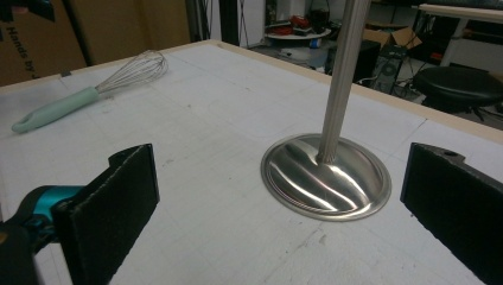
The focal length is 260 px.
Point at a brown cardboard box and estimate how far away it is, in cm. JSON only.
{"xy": [125, 26], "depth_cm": 177.0}
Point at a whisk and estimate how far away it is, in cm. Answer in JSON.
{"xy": [145, 68], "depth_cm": 59.9}
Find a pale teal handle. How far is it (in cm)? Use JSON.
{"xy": [62, 107], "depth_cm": 41.5}
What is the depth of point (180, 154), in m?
0.331
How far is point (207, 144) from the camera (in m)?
0.349
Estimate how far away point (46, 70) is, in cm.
168.0
